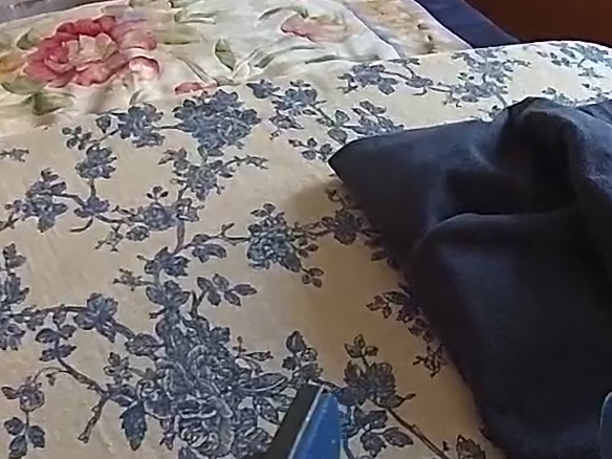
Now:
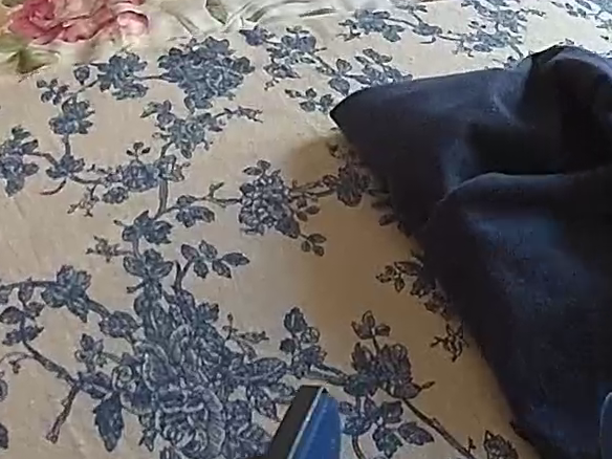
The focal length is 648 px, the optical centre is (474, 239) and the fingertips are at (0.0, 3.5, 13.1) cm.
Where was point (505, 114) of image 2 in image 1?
[481, 162]
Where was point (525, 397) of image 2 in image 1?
[493, 407]
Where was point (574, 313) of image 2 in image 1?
[539, 335]
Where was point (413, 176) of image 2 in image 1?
[401, 217]
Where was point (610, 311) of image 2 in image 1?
[572, 332]
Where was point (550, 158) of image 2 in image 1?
[520, 200]
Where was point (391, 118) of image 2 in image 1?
[381, 166]
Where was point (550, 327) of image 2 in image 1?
[517, 347]
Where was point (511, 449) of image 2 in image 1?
[480, 450]
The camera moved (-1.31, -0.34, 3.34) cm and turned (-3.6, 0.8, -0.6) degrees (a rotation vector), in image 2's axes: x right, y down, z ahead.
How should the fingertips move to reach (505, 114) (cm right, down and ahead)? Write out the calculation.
Same point in image 1: (481, 162)
Lens distortion: small
Without the rotation = (481, 162) rotated by (3.6, -0.8, 0.6) degrees = (473, 120)
Parallax in x = 473 - 505 = -32 px
Pixels from centre = 473 - 474 = -1 px
Depth = (focal length * move right - pixels from centre * move ahead) / parallax = (648 * (-1.31) - (-1) * 3.34) / (-32) = (-848.88 - (-3.34)) / (-32) = -845.54 / (-32) = 26.4 cm
Right of the camera = (x - centre x) * depth / focal length = (505 - 474) * 26.4 / 648 = 1.3 cm
Down from the camera = (y - centre y) * depth / focal length = (114 - 239) * 26.4 / 648 = -5.1 cm
From the fingertips = (right, down, depth) - fingertips = (1.3, -5.1, 26.4) - (0.0, 3.5, 13.1) = (1.3, -8.6, 13.3) cm
Would closing now pinch that exact spot? no
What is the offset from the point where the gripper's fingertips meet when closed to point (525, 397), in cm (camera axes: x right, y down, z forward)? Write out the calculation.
Same point in image 1: (493, 407)
Lens distortion: small
Without the rotation = (493, 407) rotated by (3.6, -0.8, 0.6) degrees = (482, 364)
Parallax in x = 482 - 525 = -43 px
Pixels from centre = 482 - 474 = 8 px
Depth = (focal length * move right - pixels from centre * move ahead) / parallax = (648 * (-1.31) - 8 * 3.34) / (-43) = (-848.88 - 26.72) / (-43) = -875.6 / (-43) = 20.4 cm
Right of the camera = (x - centre x) * depth / focal length = (525 - 474) * 20.4 / 648 = 1.6 cm
Down from the camera = (y - centre y) * depth / focal length = (397 - 239) * 20.4 / 648 = 5.0 cm
From the fingertips = (right, down, depth) - fingertips = (1.6, 5.0, 20.4) - (0.0, 3.5, 13.1) = (1.6, 1.5, 7.3) cm
Would closing now pinch that exact spot? no
